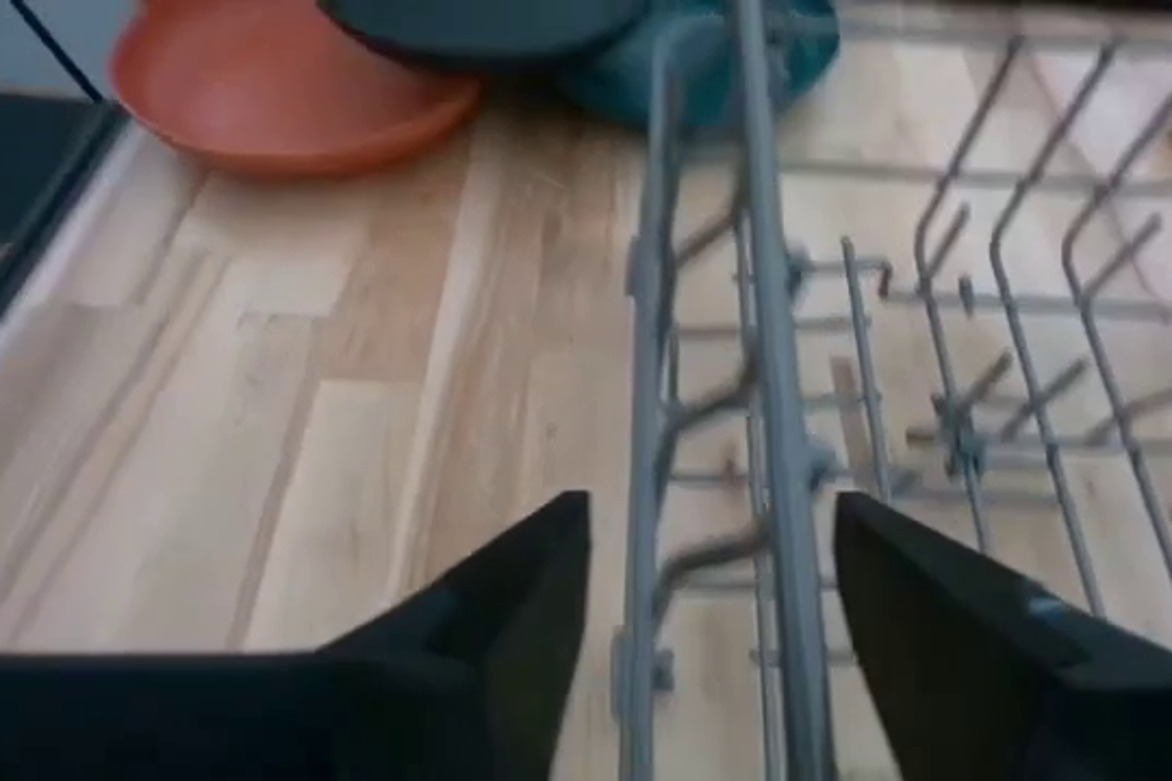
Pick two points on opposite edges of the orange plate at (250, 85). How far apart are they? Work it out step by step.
True size ≈ 18.0 cm
Edge pixels: (116, 87), (478, 87)
Apparent size = 478 - 116 = 362 px
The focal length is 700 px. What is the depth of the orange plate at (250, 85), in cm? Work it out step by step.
Depth = focal length · true size / apparent size = 700 · 18.0 / 362 = 34.8 cm
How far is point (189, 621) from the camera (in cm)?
23.8
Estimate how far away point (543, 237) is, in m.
0.347
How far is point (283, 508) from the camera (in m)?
0.263
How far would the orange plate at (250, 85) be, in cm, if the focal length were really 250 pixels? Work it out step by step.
Depth = focal length · true size / apparent size = 250 · 18.0 / 362 = 12.4 cm
